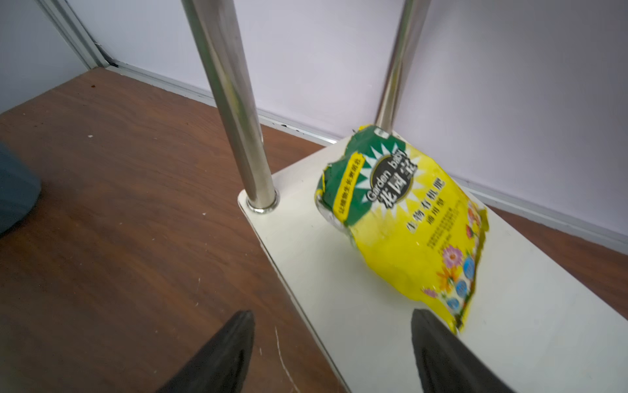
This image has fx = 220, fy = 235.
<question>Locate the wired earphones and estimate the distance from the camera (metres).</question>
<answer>This photo doesn't show any wired earphones.</answer>
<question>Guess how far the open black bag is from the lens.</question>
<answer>I don't see an open black bag.</answer>
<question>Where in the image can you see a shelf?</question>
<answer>(374, 307)</answer>
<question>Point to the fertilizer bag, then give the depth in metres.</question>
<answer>(408, 221), 0.161 meters</answer>
